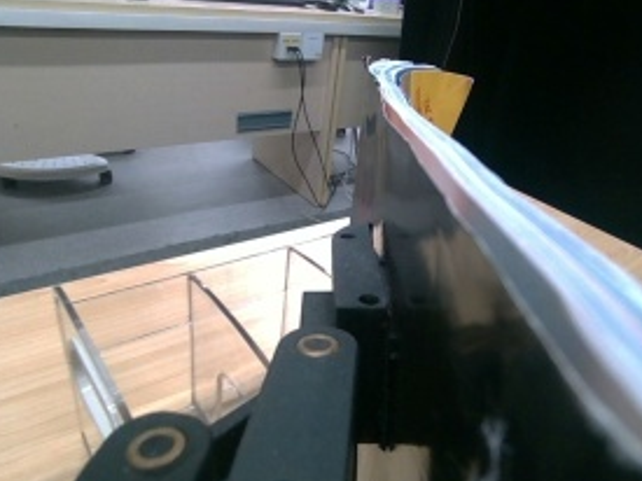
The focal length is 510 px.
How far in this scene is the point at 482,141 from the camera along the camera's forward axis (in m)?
1.878

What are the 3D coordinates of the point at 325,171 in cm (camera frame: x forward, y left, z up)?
(199.4, -2.1, 27.2)

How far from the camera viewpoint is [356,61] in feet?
5.971

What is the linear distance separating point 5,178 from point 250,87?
1.047 m

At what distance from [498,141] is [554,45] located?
372 millimetres

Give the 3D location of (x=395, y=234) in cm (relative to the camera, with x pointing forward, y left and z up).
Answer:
(9.7, -1.4, 0.1)

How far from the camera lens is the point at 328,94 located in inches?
71.81

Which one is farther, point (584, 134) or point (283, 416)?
point (584, 134)

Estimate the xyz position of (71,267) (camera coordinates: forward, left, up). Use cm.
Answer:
(152.4, 74.7, -8.0)

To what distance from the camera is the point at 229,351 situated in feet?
1.085

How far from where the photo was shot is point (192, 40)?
1474 mm

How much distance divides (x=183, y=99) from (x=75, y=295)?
117.6 centimetres

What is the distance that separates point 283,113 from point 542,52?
2.848 ft

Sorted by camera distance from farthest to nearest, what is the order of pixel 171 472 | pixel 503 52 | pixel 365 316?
pixel 503 52 → pixel 365 316 → pixel 171 472

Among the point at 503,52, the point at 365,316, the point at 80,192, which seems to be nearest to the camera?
the point at 365,316

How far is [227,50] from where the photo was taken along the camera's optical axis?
60.79 inches

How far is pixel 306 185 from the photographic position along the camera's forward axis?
2057 millimetres

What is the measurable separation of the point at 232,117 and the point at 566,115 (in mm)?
1065

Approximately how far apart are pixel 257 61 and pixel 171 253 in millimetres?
675

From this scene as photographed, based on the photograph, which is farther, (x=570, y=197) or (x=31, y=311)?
(x=570, y=197)

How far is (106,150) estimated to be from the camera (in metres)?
1.503

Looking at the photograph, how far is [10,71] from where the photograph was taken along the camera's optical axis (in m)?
1.284
